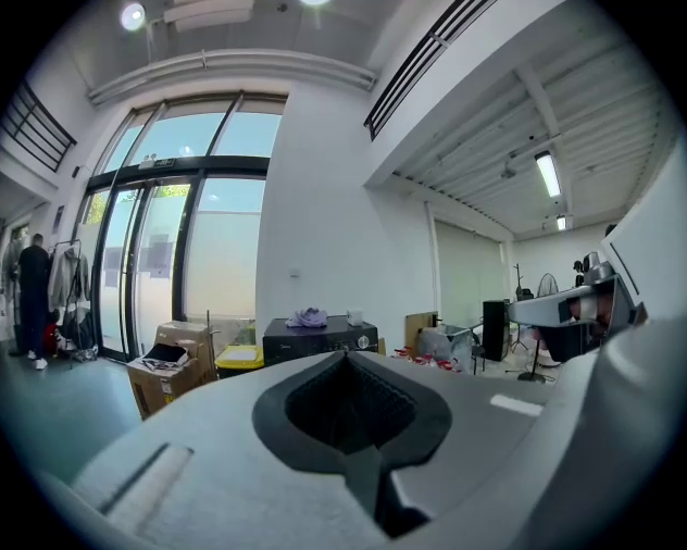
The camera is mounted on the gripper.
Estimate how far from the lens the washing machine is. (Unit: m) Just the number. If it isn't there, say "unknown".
0.75

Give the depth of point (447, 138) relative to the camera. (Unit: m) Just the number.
1.33

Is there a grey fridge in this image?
No.

